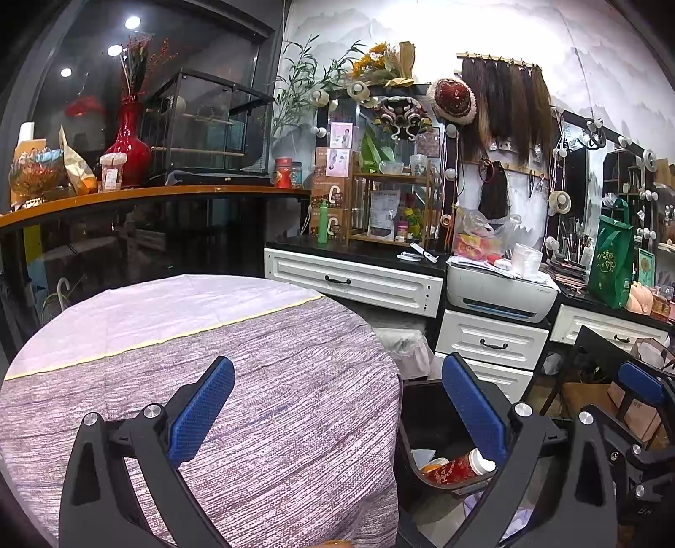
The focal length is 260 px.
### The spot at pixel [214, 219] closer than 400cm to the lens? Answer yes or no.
yes

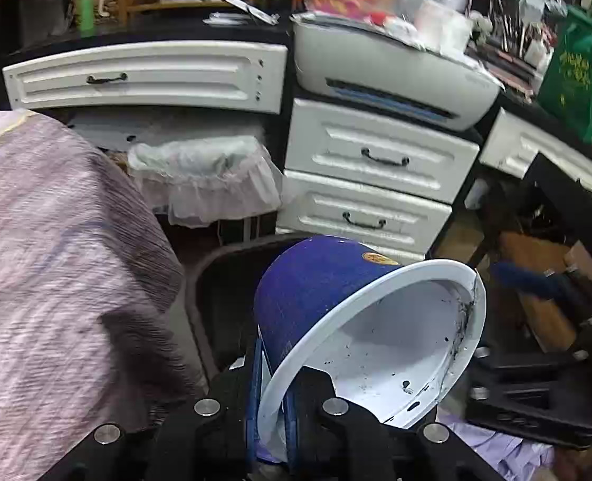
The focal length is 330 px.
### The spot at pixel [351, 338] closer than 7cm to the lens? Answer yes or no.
no

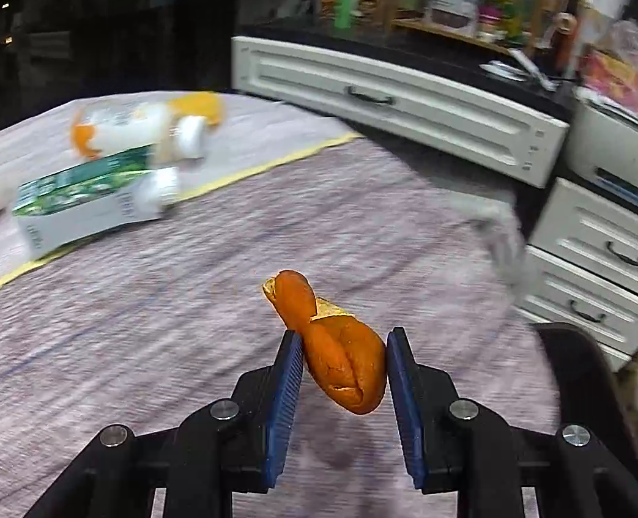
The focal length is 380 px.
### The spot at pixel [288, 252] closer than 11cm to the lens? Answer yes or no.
no

